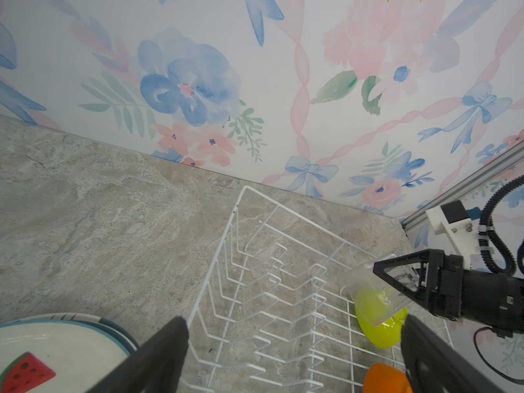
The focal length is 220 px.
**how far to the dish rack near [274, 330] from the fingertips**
30.8cm

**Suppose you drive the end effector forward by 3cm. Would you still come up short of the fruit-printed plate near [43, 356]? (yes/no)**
Yes

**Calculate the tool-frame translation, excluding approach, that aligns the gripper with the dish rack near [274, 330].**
3.0cm left, then 25.2cm down

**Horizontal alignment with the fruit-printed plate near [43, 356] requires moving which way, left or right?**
Left

